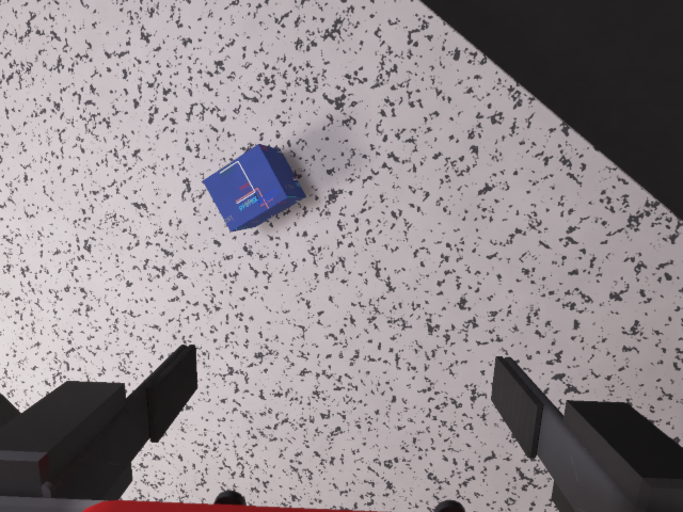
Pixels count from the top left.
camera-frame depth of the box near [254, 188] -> About 421 mm
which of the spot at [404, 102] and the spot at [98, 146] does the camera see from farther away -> The spot at [98, 146]
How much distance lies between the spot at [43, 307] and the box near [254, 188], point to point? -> About 424 mm
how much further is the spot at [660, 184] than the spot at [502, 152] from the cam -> About 707 mm
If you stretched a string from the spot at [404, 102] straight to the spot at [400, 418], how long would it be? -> About 381 mm
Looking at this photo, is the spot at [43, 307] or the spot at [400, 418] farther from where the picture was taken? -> The spot at [43, 307]
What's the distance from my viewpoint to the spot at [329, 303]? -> About 494 mm
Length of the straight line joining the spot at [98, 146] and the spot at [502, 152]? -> About 512 mm
